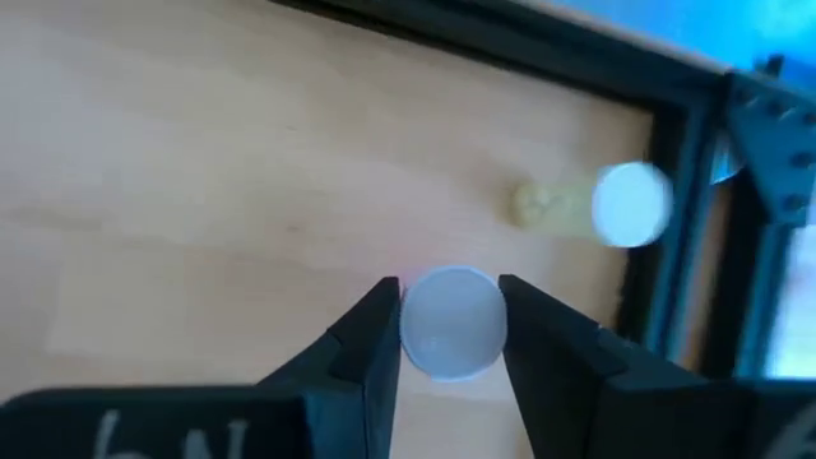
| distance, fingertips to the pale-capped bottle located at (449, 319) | 1.5 cm. |
